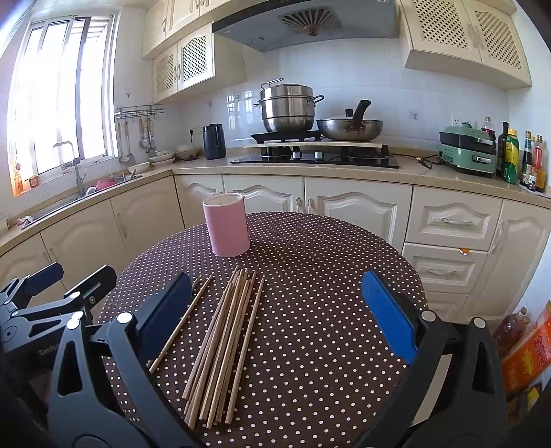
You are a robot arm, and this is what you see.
> For my lab report, what is the width of the pink holder near [224, 210]? Roughly is fine.
3in.
> How long is the pink holder near [224, 210] in reality? Roughly is fine.
5in.
> Give me the depth of the pink holder near [224, 210]. Roughly is fine.
15in.
